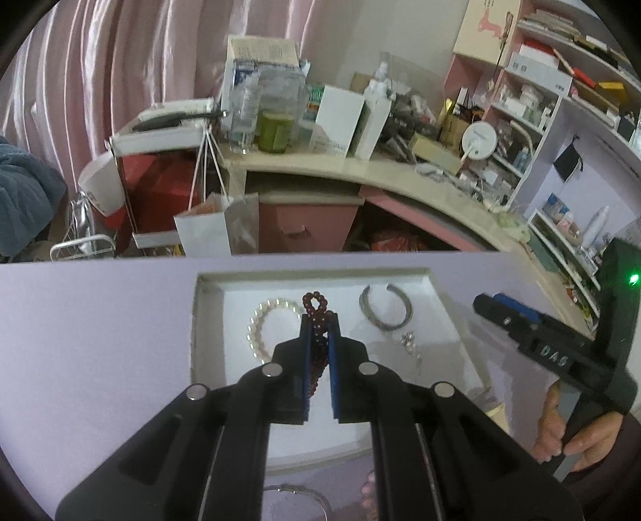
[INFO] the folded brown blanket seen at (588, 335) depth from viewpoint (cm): no folded brown blanket in view
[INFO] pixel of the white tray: (195, 321)
